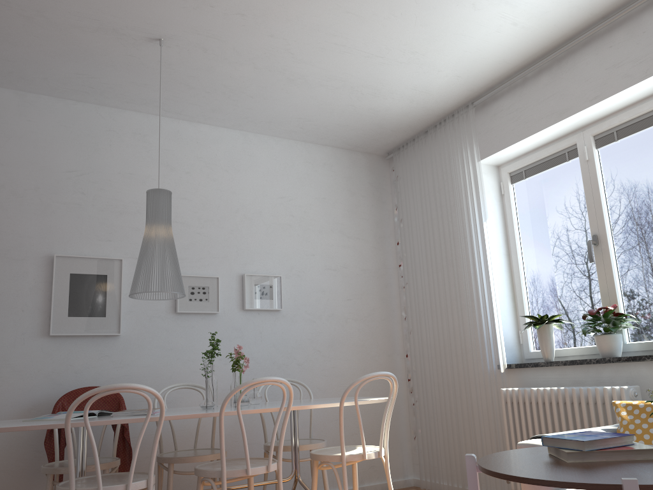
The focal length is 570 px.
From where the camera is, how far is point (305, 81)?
3.91 metres

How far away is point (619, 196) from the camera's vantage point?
11.6 feet

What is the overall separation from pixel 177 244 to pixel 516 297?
8.28ft

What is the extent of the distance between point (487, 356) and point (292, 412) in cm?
151

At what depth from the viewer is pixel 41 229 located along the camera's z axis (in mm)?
3714

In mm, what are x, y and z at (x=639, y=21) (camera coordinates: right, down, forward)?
(1786, -1332, 3228)

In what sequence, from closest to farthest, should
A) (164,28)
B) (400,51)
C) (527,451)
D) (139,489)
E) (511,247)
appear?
(527,451) < (139,489) < (164,28) < (400,51) < (511,247)

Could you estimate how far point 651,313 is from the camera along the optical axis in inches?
131

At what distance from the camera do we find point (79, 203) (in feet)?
12.7

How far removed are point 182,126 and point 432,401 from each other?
289 centimetres

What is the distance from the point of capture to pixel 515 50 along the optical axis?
3651 millimetres

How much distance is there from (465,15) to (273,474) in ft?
10.9

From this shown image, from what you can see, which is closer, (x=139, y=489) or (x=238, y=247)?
(x=139, y=489)

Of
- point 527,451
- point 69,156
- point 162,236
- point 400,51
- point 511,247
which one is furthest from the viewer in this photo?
point 511,247

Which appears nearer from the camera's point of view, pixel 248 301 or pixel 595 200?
pixel 595 200

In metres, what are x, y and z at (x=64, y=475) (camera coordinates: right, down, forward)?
(-1.62, 1.36, 3.48)

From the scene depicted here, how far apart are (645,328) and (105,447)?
3409 mm

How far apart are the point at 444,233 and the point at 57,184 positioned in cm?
283

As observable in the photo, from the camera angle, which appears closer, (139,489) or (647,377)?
(139,489)

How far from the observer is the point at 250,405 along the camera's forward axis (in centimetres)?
321

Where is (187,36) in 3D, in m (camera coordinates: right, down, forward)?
(-0.82, -1.29, 3.33)

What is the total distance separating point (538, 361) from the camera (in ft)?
13.0

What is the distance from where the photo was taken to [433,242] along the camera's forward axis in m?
4.54
